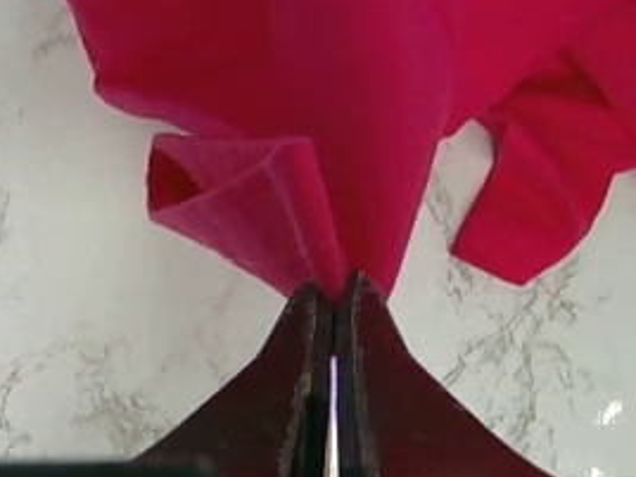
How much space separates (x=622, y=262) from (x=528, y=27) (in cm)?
12.0

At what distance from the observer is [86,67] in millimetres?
337

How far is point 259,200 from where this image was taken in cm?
17.4

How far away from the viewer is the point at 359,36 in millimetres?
259

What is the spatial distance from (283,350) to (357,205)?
0.13m

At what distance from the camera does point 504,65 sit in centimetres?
34.6

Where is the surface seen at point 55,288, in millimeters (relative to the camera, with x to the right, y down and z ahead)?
(-94, 18, 338)

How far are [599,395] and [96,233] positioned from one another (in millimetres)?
223

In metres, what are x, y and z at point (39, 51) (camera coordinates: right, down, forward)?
(-0.099, -0.067, 0.332)

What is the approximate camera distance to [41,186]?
335 millimetres

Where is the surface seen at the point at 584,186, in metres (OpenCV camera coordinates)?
(0.112, -0.022, 0.384)

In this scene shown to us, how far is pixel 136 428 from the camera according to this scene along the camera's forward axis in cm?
34.9

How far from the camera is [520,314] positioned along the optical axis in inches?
15.36

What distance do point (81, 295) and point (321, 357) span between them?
9.64 inches

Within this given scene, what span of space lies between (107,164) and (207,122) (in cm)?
7.7

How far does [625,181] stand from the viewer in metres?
0.40

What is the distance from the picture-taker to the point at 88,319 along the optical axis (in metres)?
0.34
